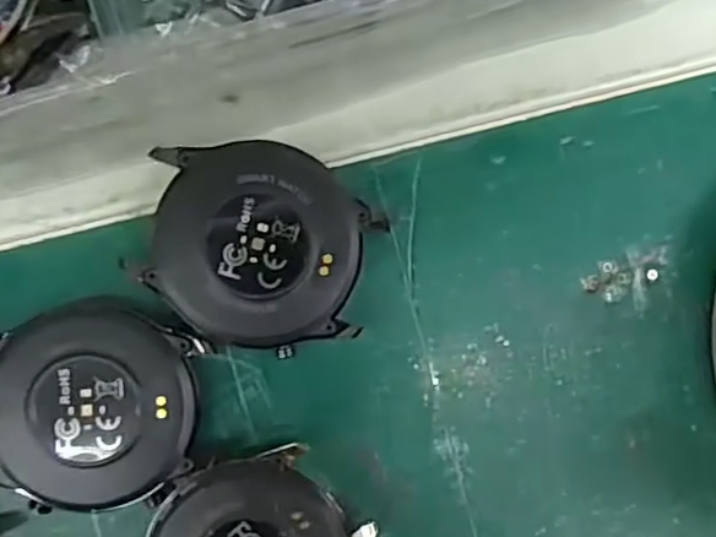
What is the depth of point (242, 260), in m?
0.153
